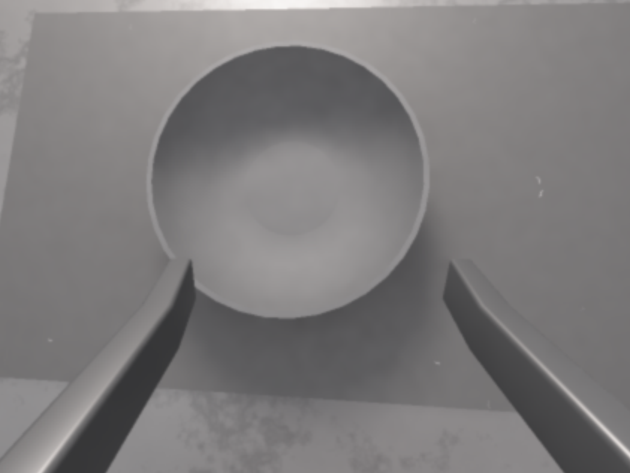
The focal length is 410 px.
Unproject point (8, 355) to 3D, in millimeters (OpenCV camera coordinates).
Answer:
(-204, 78, 272)

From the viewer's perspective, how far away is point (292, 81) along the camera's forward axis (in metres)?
0.26

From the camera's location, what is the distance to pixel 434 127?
10.80 inches

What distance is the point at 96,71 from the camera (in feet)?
0.95

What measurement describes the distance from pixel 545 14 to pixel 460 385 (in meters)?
0.25

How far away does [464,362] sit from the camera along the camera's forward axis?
0.26m

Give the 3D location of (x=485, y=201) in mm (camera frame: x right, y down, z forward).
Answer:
(109, -24, 268)

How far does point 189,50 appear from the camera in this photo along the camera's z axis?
0.943 ft

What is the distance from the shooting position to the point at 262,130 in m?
0.27

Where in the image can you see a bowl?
(288,178)

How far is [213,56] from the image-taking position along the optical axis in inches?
11.26

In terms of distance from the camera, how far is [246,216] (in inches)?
10.61
